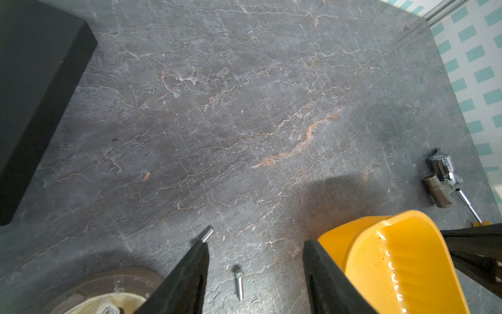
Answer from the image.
The side-to-side move that centers the gripper on the screw at pixel (239, 273) is thirteen millimetres left.
Only counting the approach direction, the screw at pixel (239, 273) is forward of the fingertip plane by forty-two millimetres.
